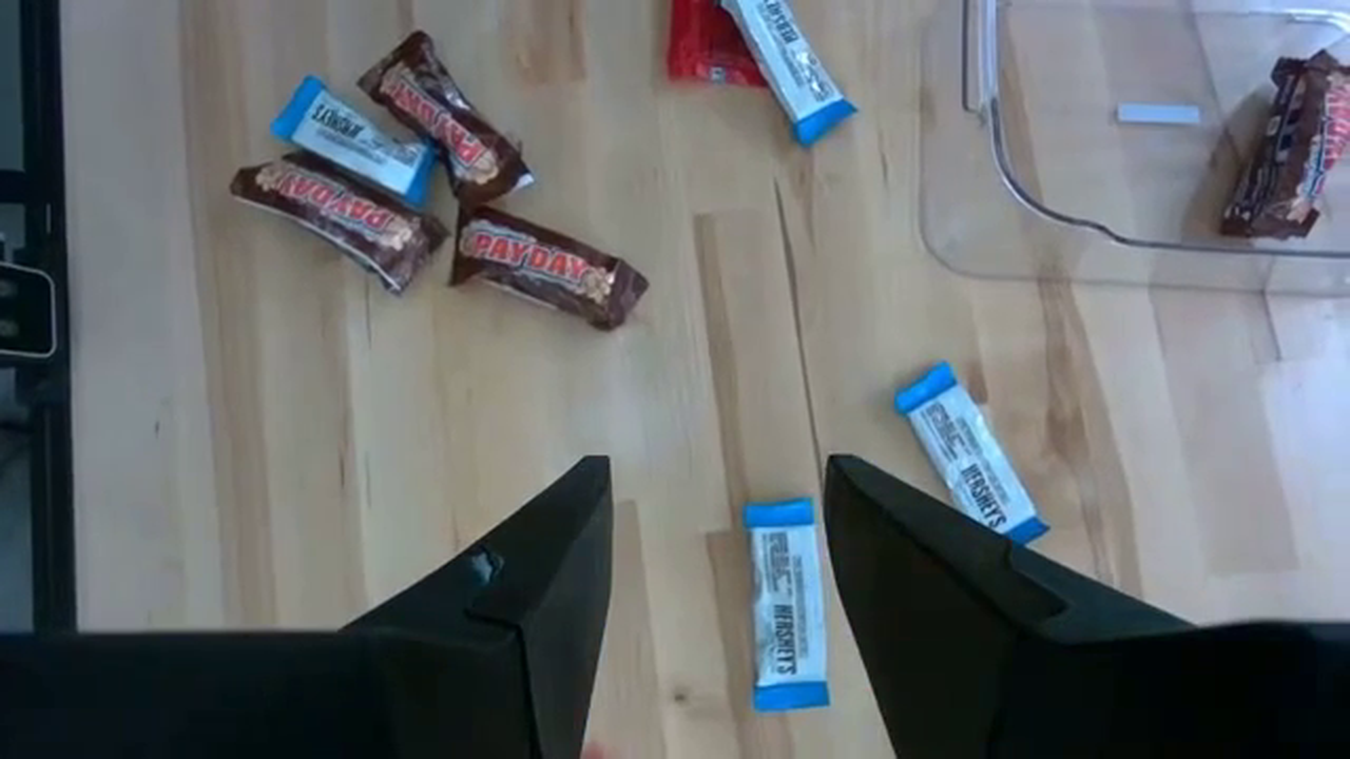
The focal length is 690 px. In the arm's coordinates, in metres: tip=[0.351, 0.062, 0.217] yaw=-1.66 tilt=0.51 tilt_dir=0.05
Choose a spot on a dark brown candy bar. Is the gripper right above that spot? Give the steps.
Dark brown candy bar: at (513, 254)
Going straight down, the gripper lands at: (731, 483)
Gap right in the picture: about -0.101 m
Gap up in the picture: about 0.106 m
Picture right, in the arm's axes = (cos(yaw), sin(yaw)) = (cos(-1.66), sin(-1.66)) = (-0.089, -0.996)
Picture up, in the arm's axes = (-sin(yaw), cos(yaw)) = (0.996, -0.089)
Move = gap right * picture right + gap up * picture up = -0.101 * (-0.089, -0.996) + 0.106 * (0.996, -0.089) = (0.115, 0.091) m
Target = tip + move = (0.351, 0.062) + (0.115, 0.091) = (0.466, 0.153) m
Length of the move = sqrt(0.115^2 + 0.091^2) = 0.147 m
Lined up (within 0.02 m)? 0.147 >= 0.02, so no
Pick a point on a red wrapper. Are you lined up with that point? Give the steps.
Red wrapper: at (709, 55)
Going straight down, the gripper lands at: (731, 483)
Gap right in the picture: about -0.008 m
Gap up in the picture: about 0.213 m
Picture right, in the arm's axes = (cos(yaw), sin(yaw)) = (cos(-1.66), sin(-1.66)) = (-0.089, -0.996)
Picture up, in the arm's axes = (-sin(yaw), cos(yaw)) = (0.996, -0.089)
Move = gap right * picture right + gap up * picture up = -0.008 * (-0.089, -0.996) + 0.213 * (0.996, -0.089) = (0.213, -0.011) m
Target = tip + move = (0.351, 0.062) + (0.213, -0.011) = (0.564, 0.051) m
Length of the move = sqrt(0.213^2 + (-0.011)^2) = 0.213 m
Lined up (within 0.02 m)? 0.213 >= 0.02, so no
